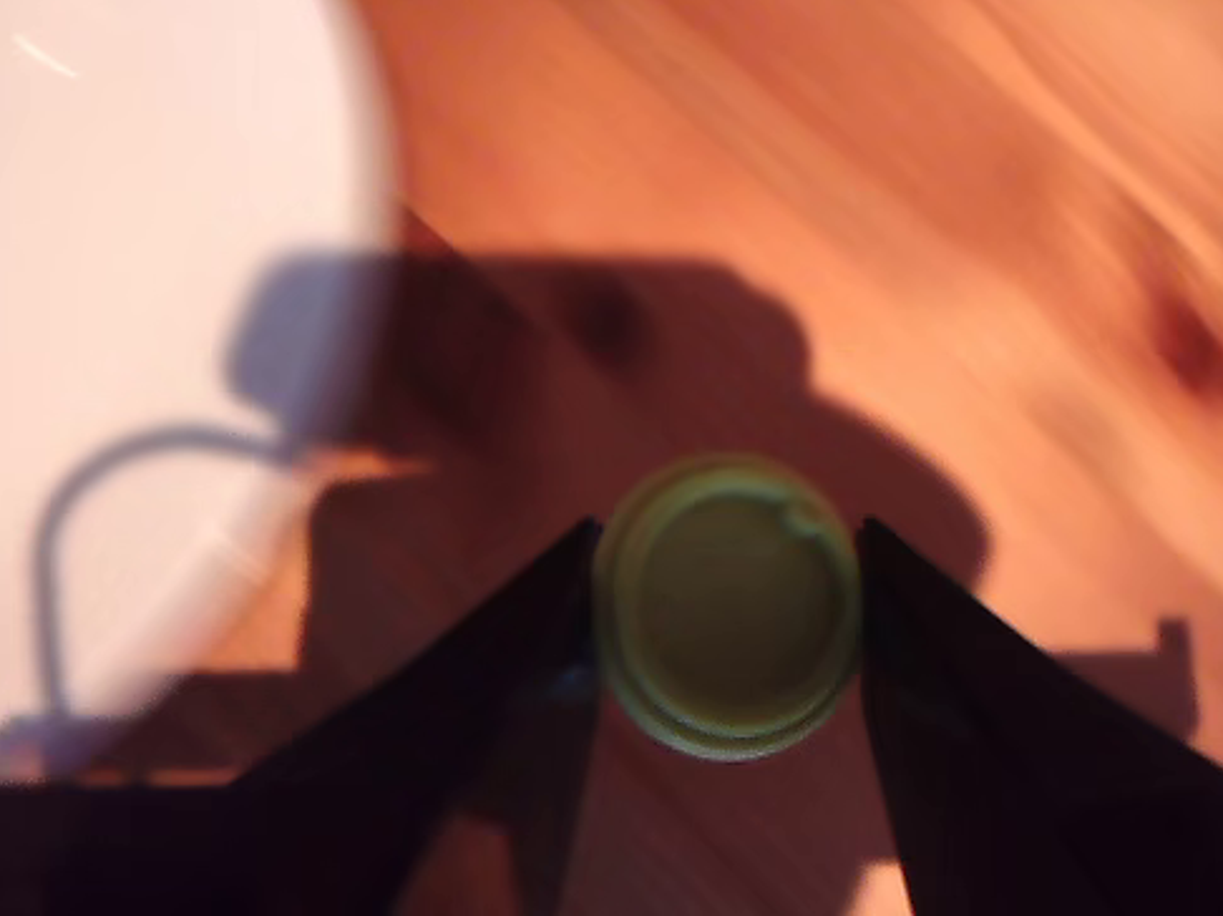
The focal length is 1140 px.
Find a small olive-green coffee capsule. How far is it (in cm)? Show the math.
Position in the image: (725, 600)
Endpoints: (725, 456), (725, 761)
Apparent size = 761 − 456 = 305 px
Physical size ≈ 3.0 cm
Distance from the camera = focal length × physical size / apparent size = 1140 × 3.0 / 305 = 11.2 cm
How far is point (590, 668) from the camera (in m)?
0.117
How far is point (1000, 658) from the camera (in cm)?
9.7
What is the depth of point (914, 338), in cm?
20.8
